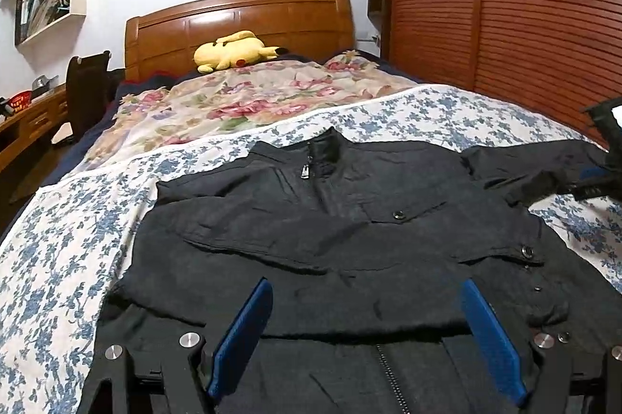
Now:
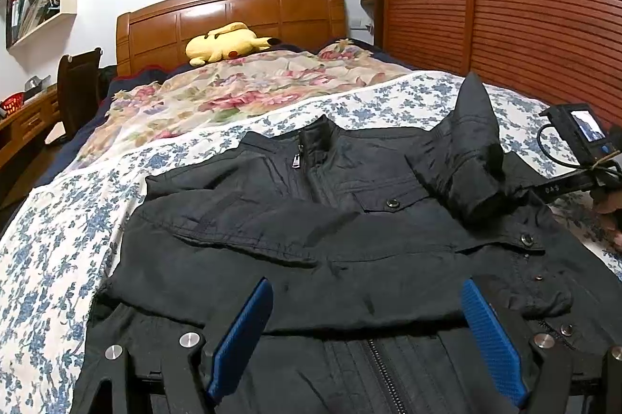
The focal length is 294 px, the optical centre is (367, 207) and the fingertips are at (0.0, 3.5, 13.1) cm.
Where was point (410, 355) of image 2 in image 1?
[416, 359]
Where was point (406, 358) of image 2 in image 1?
[411, 362]
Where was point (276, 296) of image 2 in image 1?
[281, 299]
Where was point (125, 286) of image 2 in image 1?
[136, 287]
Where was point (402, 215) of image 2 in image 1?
[408, 227]
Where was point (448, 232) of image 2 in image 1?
[452, 243]
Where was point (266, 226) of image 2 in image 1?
[277, 234]
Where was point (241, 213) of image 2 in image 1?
[252, 221]
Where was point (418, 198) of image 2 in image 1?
[424, 210]
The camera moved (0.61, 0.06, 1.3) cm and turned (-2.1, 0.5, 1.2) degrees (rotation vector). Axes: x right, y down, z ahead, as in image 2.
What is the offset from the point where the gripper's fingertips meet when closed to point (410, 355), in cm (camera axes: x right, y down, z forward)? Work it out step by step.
Same point in image 1: (416, 359)
Lens distortion: too large to triangulate
Depth by eye ~ 18.4 cm
Right of the camera ~ 3.0 cm
Down from the camera ~ 10.3 cm
From the fingertips = (right, down, depth) - fingertips = (3.0, 10.3, 18.4) - (0.0, 3.5, 13.1) = (3.0, 6.8, 5.3) cm
Between the fingers? no
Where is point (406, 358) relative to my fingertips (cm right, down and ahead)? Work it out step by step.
Same point in image 1: (411, 362)
Lens distortion: too large to triangulate
Depth by eye ~ 18.2 cm
Right of the camera ~ 2.7 cm
Down from the camera ~ 10.4 cm
From the fingertips = (right, down, depth) - fingertips = (2.7, 10.4, 18.2) - (0.0, 3.5, 13.1) = (2.7, 6.9, 5.1) cm
Between the fingers? no
